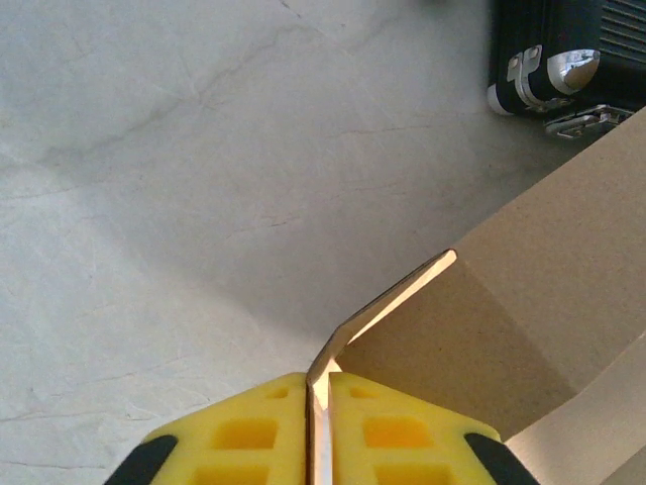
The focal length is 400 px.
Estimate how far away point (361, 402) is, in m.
0.07
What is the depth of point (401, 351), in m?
0.09
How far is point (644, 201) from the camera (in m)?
0.09
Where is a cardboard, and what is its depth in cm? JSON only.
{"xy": [497, 332], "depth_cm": 8.7}
